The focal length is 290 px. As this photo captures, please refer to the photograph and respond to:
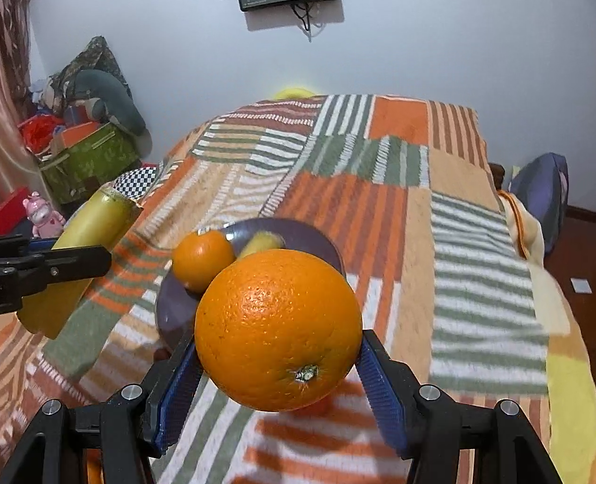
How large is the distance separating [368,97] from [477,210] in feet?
1.186

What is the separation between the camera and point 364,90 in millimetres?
1133

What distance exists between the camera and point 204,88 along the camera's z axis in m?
1.245

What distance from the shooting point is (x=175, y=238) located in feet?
1.275

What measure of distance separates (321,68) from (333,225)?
41.57 inches

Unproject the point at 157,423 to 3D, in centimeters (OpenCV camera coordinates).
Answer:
(-3.5, 4.5, 5.6)

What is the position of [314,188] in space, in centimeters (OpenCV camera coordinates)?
(2.4, -7.7, 41.4)

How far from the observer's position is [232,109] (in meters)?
1.308

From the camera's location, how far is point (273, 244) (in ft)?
0.938

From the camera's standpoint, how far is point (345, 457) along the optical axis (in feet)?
0.510

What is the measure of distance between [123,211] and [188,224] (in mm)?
259

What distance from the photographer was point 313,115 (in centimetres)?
54.2

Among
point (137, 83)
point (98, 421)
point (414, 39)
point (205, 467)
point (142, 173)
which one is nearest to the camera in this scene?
point (98, 421)

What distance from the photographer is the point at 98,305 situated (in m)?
0.299

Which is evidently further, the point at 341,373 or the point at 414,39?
the point at 414,39

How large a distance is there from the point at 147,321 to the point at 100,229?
6.19 inches

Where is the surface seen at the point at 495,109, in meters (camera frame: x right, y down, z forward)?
(0.906, -0.618, 1.003)

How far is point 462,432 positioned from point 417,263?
0.245 meters

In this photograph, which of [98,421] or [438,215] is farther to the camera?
[438,215]

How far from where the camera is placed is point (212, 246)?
273 millimetres

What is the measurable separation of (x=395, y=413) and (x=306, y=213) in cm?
31.5

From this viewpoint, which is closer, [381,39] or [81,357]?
[81,357]

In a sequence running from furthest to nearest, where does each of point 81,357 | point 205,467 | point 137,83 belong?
point 137,83 > point 81,357 > point 205,467
